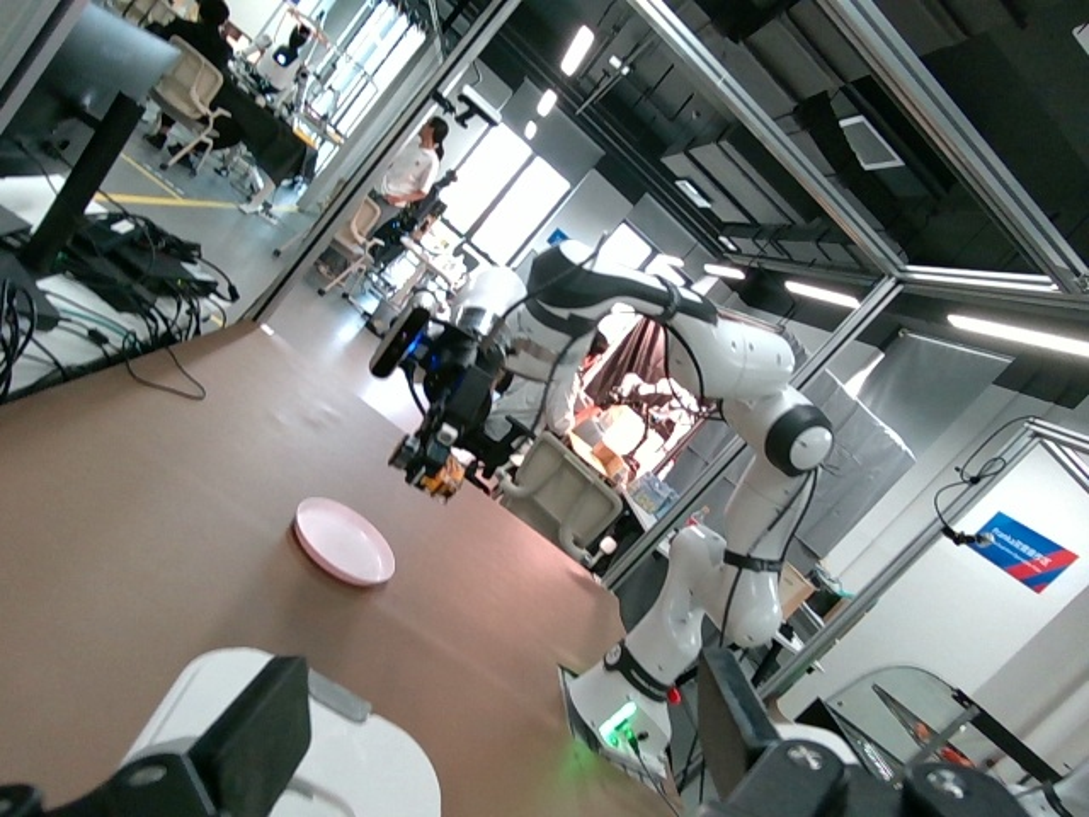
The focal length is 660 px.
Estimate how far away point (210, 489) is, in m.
0.959
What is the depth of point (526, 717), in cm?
106.4
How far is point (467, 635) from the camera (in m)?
1.140
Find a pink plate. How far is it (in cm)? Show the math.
Location: (344, 542)
Endpoints: (301, 502), (381, 582)
Size in the image = sqrt((381 - 301)^2 + (582 - 502)^2) = 113 px
Real size ≈ 18.4 cm
Distance from the camera = focal length * real size / size in the image = 660 * 18.4 / 113 = 107.5 cm
